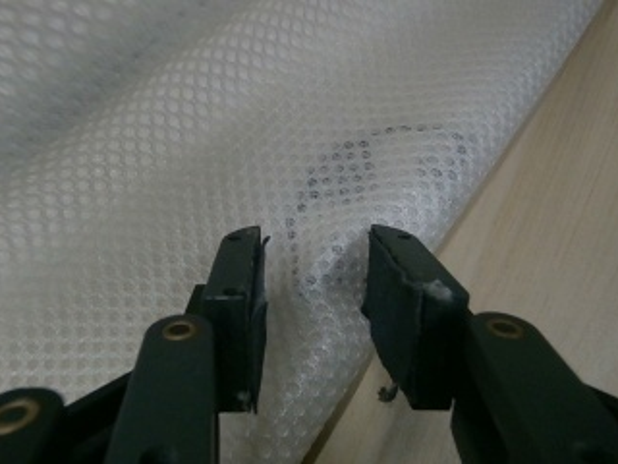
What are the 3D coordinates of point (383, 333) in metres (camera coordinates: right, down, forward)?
(0.015, 0.021, 0.089)

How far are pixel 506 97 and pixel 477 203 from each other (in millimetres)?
41

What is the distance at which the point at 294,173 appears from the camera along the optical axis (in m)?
0.134

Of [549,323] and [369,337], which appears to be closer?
[369,337]

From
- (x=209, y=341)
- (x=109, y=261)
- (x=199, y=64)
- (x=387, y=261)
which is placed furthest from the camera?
(x=199, y=64)

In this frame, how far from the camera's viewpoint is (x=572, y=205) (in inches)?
5.14

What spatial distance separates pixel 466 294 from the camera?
0.242 feet

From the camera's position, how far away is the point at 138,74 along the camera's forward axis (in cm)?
14.4

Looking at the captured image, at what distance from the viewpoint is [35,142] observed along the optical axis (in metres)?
0.137

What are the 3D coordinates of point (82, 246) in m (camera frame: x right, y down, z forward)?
(-0.063, 0.004, 0.112)

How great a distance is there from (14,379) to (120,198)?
61mm

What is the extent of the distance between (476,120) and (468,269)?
0.050 metres

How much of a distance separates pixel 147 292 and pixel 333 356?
0.051 metres

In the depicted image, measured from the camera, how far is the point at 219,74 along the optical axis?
0.146 meters

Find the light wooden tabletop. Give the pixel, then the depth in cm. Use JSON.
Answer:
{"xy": [607, 194], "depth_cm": 13.2}

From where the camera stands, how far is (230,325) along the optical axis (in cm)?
7.3

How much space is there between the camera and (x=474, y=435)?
6.8 cm

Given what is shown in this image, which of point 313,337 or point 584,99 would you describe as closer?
point 313,337
